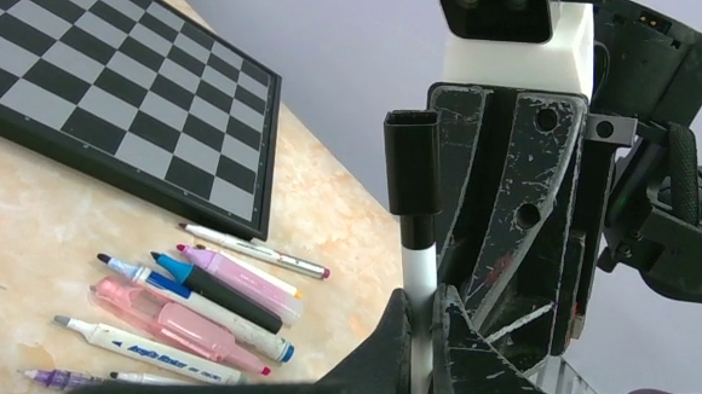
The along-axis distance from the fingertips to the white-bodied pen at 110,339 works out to 0.060 m.
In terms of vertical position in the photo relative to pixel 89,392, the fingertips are further up.
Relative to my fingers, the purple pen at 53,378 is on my left.
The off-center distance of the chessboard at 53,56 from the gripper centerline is 0.287 m to the left.
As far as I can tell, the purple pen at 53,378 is 0.258 m from the camera.
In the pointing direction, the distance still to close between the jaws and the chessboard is 0.277 m.
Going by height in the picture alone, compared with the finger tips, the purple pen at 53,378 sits lower.
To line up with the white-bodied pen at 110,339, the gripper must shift left.
